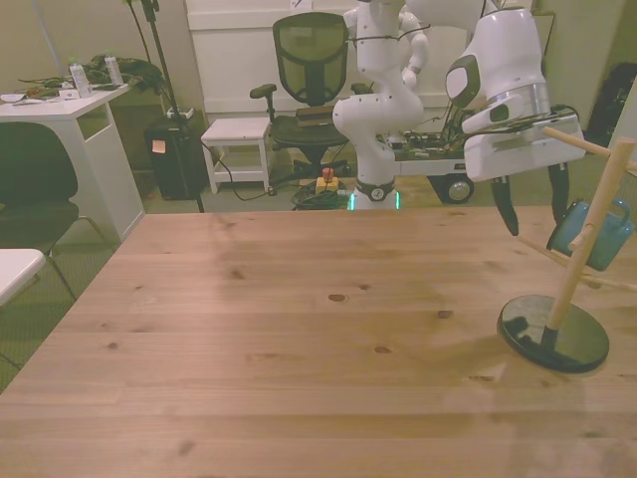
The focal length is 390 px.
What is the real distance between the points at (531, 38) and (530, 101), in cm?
9.2
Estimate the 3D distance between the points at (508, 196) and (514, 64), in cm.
19.9
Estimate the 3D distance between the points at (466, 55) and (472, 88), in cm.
6.0
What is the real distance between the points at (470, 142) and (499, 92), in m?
0.09
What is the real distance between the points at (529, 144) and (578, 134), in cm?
9.1
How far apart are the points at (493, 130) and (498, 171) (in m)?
0.06
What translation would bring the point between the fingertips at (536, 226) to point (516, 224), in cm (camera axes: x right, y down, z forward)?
-4.4, -0.3, -1.9
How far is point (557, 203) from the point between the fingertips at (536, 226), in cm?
5.1
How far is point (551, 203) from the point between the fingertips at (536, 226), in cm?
5.2
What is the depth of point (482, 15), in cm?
74.7
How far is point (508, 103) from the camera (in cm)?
58.9
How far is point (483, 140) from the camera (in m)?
0.60
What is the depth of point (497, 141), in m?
0.61
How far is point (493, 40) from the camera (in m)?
0.60
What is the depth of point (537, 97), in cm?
58.6
